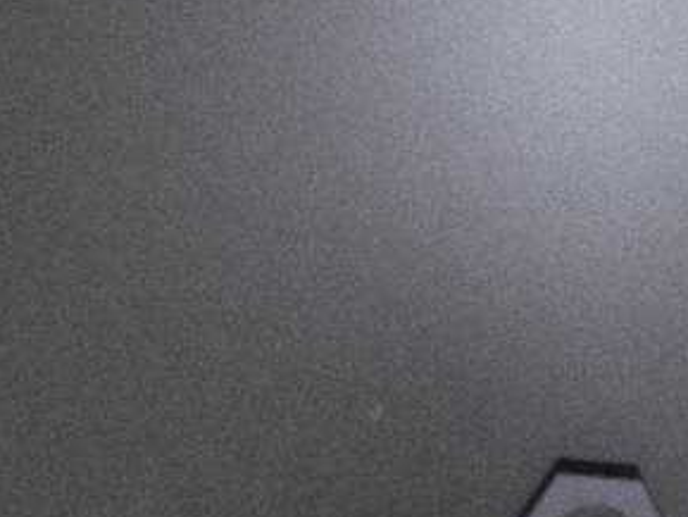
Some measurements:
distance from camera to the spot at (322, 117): 17.8 centimetres
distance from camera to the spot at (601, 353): 17.4 centimetres
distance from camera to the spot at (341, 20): 17.6 centimetres
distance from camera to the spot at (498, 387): 17.7 centimetres
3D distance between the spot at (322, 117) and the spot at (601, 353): 5.2 centimetres
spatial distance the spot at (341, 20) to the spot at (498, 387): 5.7 centimetres
